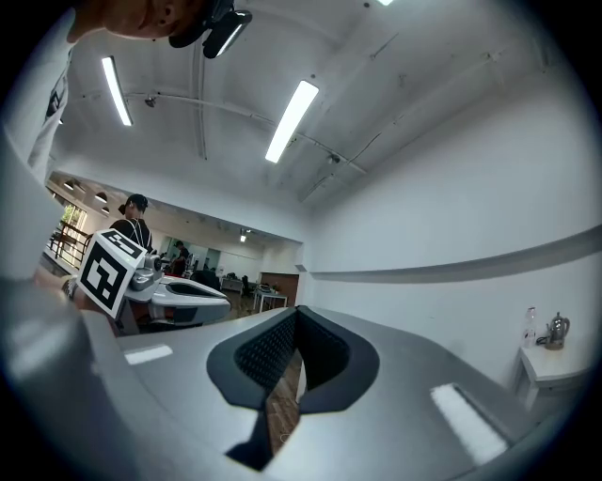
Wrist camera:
<question>The spot at (316,232) closer than 6 metres to the lens? Yes or no?</question>
<answer>yes</answer>
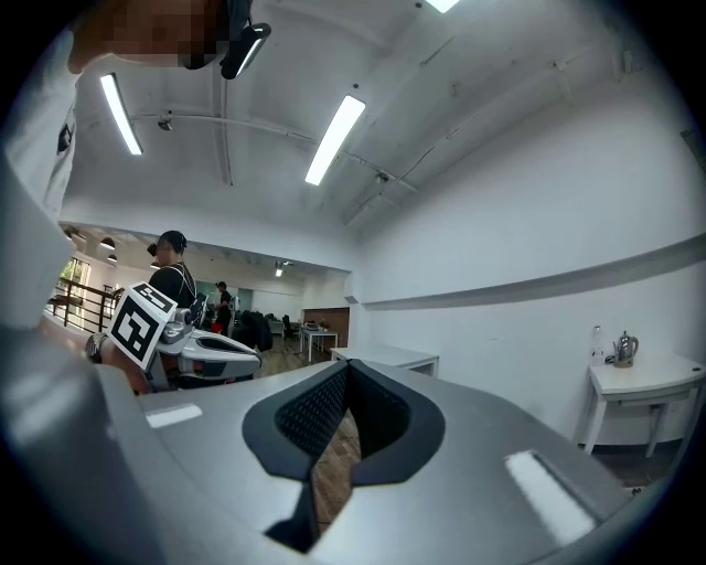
<question>The spot at (312,327) closer than 11 metres to the lens? Yes or no?</question>
<answer>yes</answer>
